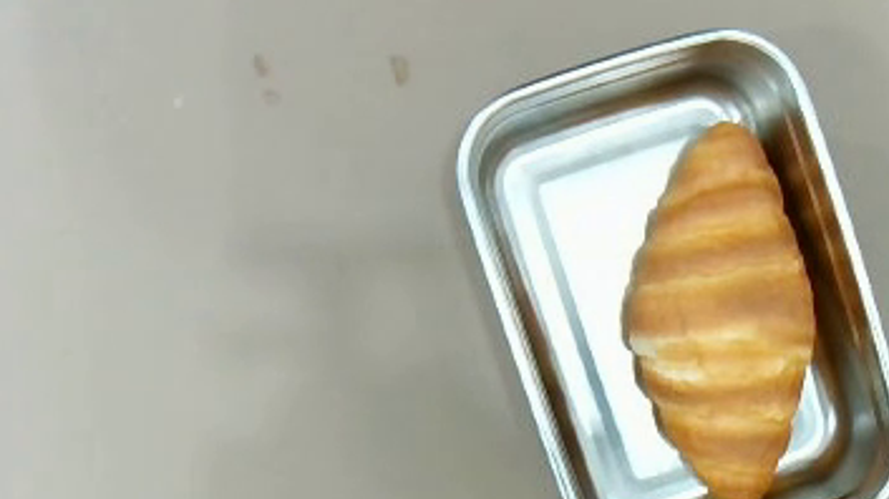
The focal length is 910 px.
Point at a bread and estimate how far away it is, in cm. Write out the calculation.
Location: (719, 313)
Endpoints: (674, 170), (771, 480)
Span in pixels = √((771 − 674)² + (480 − 170)²) = 325 px
True span ≈ 12.5 cm
Depth = focal length × true span ÷ span in pixels = 910 × 12.5 ÷ 325 = 35.0 cm
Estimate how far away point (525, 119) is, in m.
0.336
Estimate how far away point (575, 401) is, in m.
0.366
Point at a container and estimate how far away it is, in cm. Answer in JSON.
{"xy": [567, 160], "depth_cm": 35.6}
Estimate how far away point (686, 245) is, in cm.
32.9
